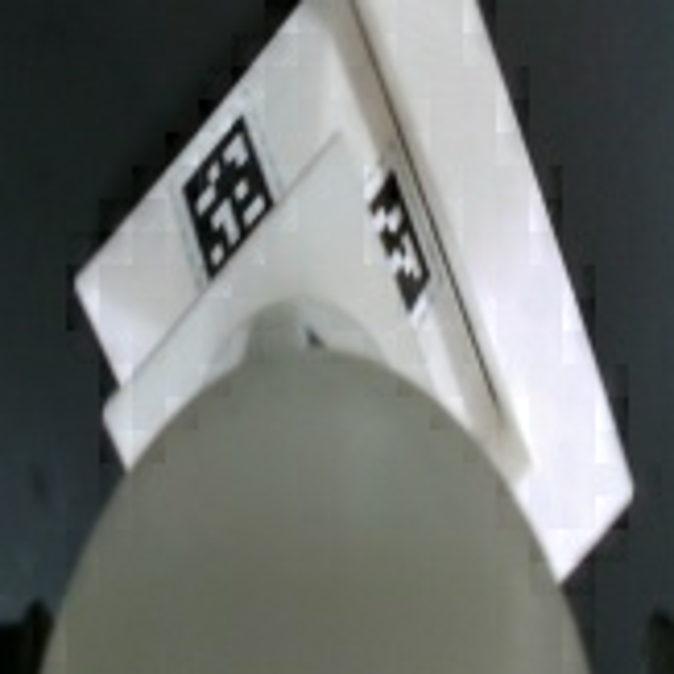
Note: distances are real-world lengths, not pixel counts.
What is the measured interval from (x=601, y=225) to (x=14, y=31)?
0.168m

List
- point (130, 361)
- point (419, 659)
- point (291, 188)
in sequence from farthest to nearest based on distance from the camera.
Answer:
1. point (130, 361)
2. point (291, 188)
3. point (419, 659)

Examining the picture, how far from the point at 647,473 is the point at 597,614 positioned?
2.9 centimetres

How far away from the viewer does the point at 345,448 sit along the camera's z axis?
6.7 cm

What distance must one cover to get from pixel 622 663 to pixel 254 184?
14.6 centimetres

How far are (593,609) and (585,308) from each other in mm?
55

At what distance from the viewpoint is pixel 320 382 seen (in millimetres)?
69

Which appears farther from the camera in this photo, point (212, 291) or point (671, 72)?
point (671, 72)

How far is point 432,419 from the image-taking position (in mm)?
68

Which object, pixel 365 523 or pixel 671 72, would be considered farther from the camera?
pixel 671 72

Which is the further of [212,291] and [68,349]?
[68,349]

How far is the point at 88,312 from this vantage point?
17.4 cm

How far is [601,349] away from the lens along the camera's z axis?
200mm

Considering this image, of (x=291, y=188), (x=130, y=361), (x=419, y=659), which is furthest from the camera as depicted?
(x=130, y=361)

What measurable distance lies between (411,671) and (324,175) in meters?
0.071

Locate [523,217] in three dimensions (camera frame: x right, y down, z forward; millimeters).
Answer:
(45, -16, 160)

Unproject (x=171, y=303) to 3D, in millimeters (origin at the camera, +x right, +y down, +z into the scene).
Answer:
(-43, -5, 167)

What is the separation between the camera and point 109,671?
0.206 feet

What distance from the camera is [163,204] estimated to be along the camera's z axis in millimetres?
171

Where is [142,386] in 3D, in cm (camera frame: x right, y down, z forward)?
(-3.8, 0.5, 12.5)

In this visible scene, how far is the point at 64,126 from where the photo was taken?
17.7 centimetres

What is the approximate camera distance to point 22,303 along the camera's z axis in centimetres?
18.2

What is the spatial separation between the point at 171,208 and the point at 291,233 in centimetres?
5.9
